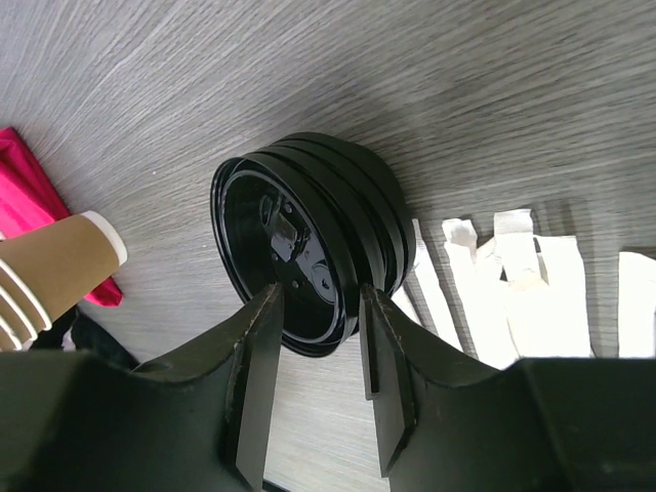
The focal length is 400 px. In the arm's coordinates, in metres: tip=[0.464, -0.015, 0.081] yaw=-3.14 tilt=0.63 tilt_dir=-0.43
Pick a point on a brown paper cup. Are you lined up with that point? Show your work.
Brown paper cup: at (55, 263)
Spot straight below the gripper: (397, 219)
Error right in the picture ≈ -0.284 m
Error up in the picture ≈ -0.115 m
Picture right, in the arm's axes = (cos(yaw), sin(yaw)) = (cos(-3.14), sin(-3.14)) = (-1.000, -0.002)
Picture up, in the arm's axes = (-sin(yaw), cos(yaw)) = (0.002, -1.000)
Move = error right × picture right + error up × picture up = -0.284 × (-1.000, -0.002) + (-0.115) × (0.002, -1.000) = (0.284, 0.116) m
Goal = tip + move = (0.464, -0.015) + (0.284, 0.116) = (0.748, 0.101) m
Length of the move = √(0.284² + 0.116²) = 0.307 m
Lined up (within 0.02 m)? 0.307 ≥ 0.02, so no
